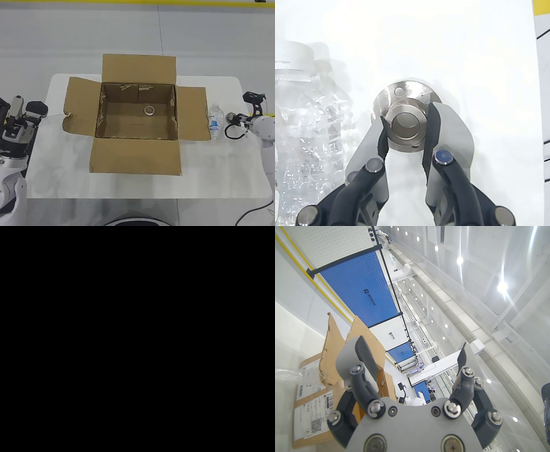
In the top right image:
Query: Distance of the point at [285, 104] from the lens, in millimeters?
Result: 122 mm.
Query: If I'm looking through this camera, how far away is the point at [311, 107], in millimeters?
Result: 125 mm.
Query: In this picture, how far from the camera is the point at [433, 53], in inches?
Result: 5.6 in.
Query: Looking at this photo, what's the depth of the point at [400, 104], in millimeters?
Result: 118 mm.
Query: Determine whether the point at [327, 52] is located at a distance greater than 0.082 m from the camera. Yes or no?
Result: Yes.
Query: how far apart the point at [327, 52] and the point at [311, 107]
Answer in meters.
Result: 0.056 m.
